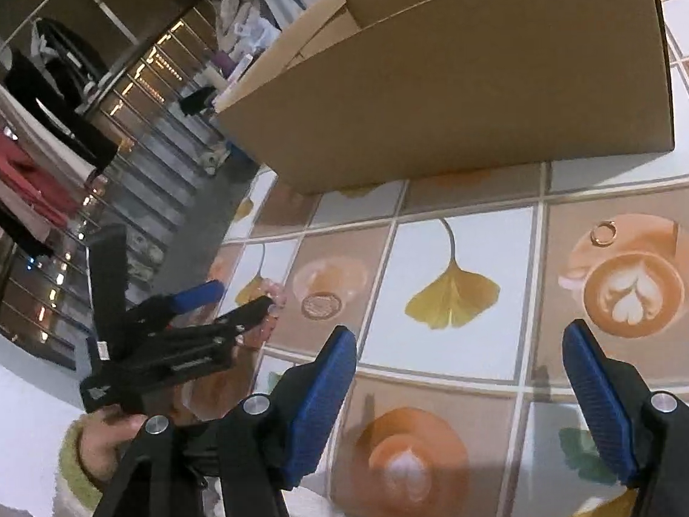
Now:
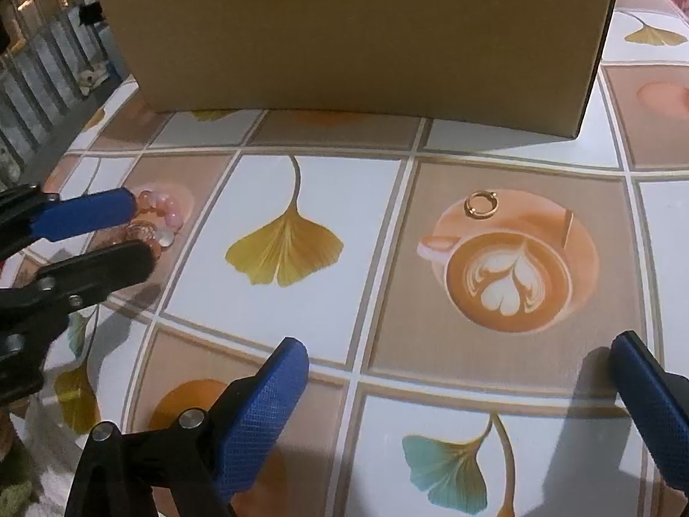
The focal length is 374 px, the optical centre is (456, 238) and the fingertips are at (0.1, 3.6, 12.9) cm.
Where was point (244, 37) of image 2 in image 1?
[368, 130]
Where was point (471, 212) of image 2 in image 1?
[596, 242]
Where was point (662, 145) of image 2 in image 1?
out of view
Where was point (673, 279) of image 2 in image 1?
out of view
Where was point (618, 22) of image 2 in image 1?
[687, 8]
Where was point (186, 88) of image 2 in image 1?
[328, 172]
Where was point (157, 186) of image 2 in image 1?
[328, 261]
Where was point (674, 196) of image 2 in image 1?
out of view
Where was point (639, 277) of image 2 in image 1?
out of view
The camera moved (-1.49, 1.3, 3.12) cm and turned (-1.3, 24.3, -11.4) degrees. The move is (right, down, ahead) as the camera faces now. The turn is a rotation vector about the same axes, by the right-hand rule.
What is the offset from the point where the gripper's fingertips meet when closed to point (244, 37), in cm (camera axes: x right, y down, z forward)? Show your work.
In image 1: (368, 130)
Lens distortion: too large to triangulate
Depth ≈ 14.4 cm
Right of the camera ≈ -10.5 cm
Down from the camera ≈ -10.0 cm
Offset = (right, down, depth) - fingertips = (-10.5, -10.0, 14.4) - (0.1, 3.6, 12.9) = (-10.6, -13.6, 1.5) cm
Between the fingers? no
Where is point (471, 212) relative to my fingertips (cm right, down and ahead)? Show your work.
In image 1: (596, 242)
Lens distortion: too large to triangulate
Depth ≈ 14.6 cm
Right of the camera = (x - centre x) * depth / focal length = (471 - 456) * 14.6 / 374 = 0.6 cm
Down from the camera = (y - centre y) * depth / focal length = (212 - 238) * 14.6 / 374 = -1.0 cm
Offset = (right, down, depth) - fingertips = (0.6, -1.0, 14.6) - (0.1, 3.6, 12.9) = (0.5, -4.6, 1.7) cm
Between the fingers? no
